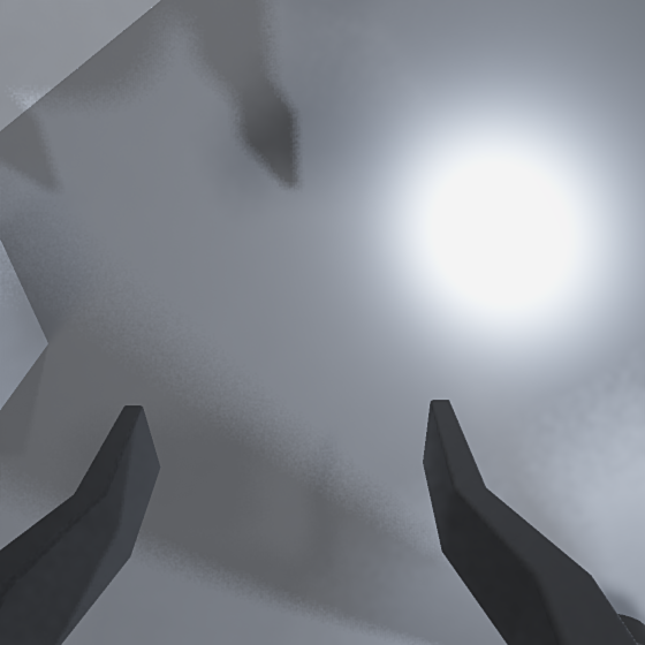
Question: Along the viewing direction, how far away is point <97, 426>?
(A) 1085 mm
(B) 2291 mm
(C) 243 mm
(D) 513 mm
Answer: C

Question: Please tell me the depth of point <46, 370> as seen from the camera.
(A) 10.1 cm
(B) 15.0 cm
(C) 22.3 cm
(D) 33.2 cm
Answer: C

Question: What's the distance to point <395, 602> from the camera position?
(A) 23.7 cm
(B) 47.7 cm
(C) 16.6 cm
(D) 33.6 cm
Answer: D

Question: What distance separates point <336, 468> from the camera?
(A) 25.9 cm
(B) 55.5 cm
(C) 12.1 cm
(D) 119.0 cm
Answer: A

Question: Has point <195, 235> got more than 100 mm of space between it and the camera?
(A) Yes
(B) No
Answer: A

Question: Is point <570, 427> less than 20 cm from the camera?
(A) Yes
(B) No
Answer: B

